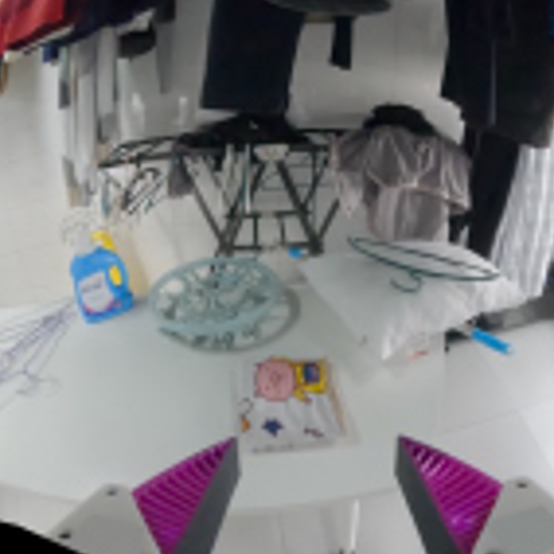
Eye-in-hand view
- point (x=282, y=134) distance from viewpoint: 1.33 metres
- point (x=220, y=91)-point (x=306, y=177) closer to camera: Point (x=220, y=91)
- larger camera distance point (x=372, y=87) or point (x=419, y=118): Point (x=372, y=87)
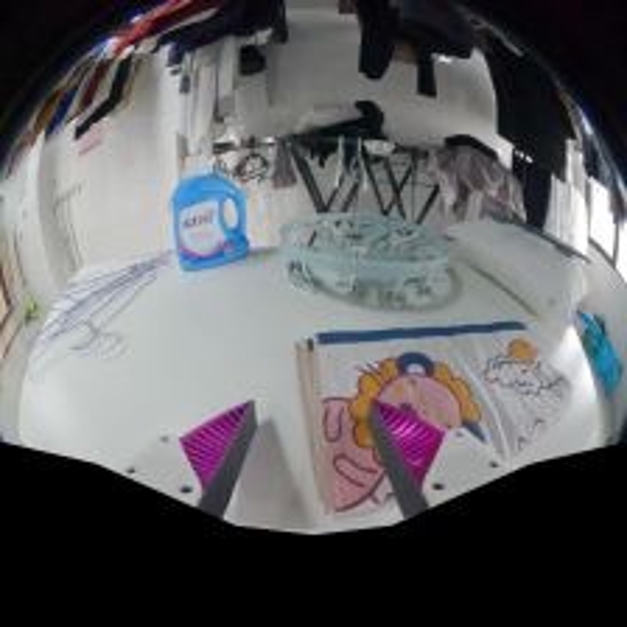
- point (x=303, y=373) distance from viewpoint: 0.24 metres
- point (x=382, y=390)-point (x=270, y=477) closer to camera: Point (x=270, y=477)
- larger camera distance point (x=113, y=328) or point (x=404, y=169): Point (x=404, y=169)
